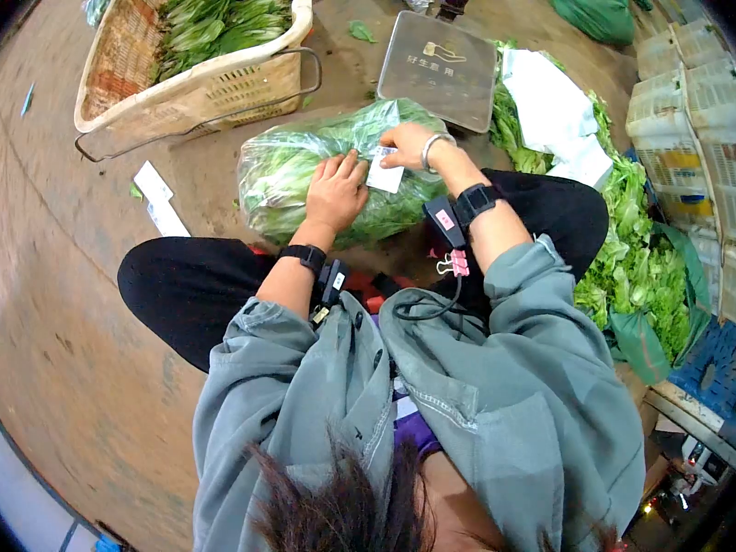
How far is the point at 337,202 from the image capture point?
1.346 ft

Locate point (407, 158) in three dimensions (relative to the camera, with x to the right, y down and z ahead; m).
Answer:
(0.054, -0.159, 0.359)

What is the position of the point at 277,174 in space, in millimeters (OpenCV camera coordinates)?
(-146, -164, 419)

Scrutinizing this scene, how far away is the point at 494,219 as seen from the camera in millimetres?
309

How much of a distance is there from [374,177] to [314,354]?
294 mm

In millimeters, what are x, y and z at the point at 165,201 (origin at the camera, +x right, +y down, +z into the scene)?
(-553, -205, 606)

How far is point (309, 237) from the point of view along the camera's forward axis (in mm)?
384

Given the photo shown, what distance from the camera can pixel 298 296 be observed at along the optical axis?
1.133 feet

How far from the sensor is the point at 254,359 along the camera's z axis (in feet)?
0.81

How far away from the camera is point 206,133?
0.56 m

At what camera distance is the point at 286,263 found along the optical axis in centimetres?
35.3

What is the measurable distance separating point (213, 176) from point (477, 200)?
0.64 metres

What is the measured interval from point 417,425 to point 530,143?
2.716ft

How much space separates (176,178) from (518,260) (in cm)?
79.1

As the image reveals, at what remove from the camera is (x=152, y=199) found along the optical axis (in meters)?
0.59

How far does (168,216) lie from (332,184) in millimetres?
529

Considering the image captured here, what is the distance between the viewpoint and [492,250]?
0.32 metres
